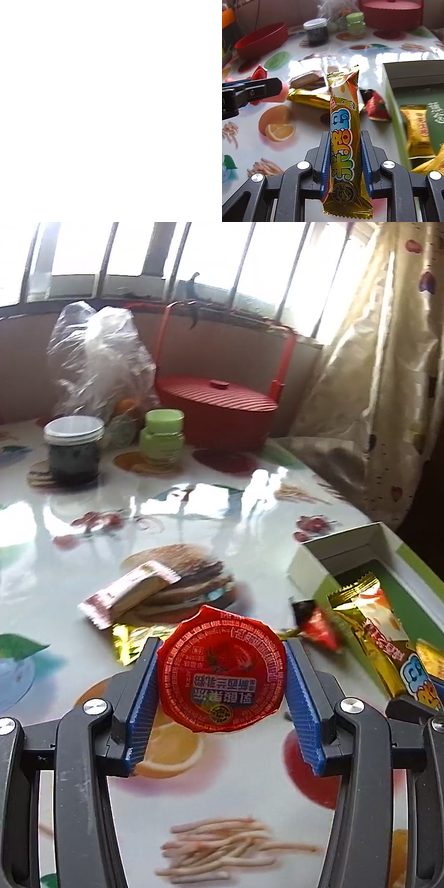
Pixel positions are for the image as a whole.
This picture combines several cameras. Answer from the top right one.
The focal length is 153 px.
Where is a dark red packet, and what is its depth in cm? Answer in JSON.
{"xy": [375, 106], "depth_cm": 19.9}
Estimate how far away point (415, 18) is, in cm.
41.4
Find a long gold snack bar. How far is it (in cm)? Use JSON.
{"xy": [344, 133], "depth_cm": 10.7}
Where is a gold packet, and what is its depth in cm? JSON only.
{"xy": [307, 98], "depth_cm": 22.7}
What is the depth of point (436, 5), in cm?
53.3
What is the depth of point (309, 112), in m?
0.236
